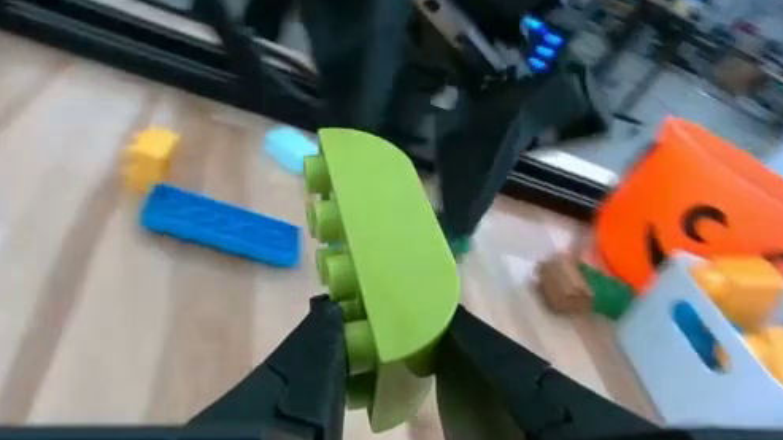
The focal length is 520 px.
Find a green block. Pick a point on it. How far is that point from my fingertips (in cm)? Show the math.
Where the fingertips would meet: pixel (391, 322), depth ≈ 10.9 cm
Green block: pixel (385, 264), depth ≈ 9.8 cm
Ahead = object depth - fingertip depth = 9.8 - 10.9 = -1.1 cm
Right of the fingertips ≈ -0.2 cm
Down from the fingertips ≈ -1.3 cm
Total distance = √(ahead² + right² + down²) = √((-1.1)² + (-0.2)² + (-1.3)²) = 1.7 cm
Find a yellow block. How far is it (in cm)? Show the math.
Location: (742, 281)
Edge pixels: (718, 259), (771, 312)
Span in pixels = √((771 - 718)² + (312 - 259)²) = 75 px
Actual span ≈ 5.5 cm
Depth = focal length × actual span / span in pixels = 520 × 5.5 / 75 = 38.1 cm
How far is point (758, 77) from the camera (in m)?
4.126
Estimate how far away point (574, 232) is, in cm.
54.5
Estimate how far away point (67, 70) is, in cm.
39.5
